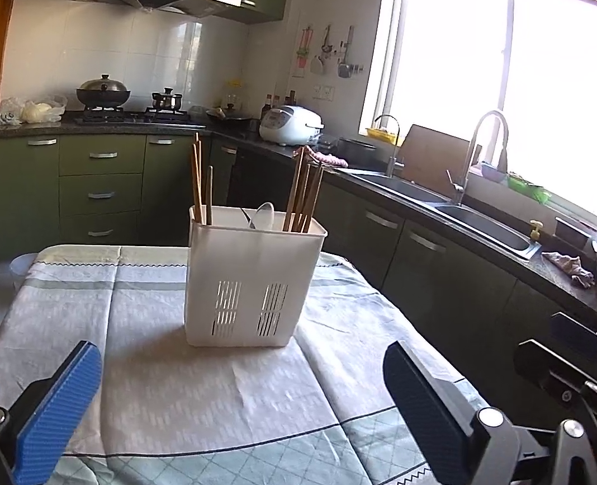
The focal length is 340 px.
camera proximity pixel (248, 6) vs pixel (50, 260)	Pixel (50, 260).
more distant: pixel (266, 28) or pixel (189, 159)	Pixel (266, 28).
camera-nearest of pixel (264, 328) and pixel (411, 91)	Pixel (264, 328).
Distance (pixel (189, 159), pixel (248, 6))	1.1 metres.
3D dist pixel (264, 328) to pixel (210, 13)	2.3 metres.
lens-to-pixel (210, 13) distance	1.9 metres.
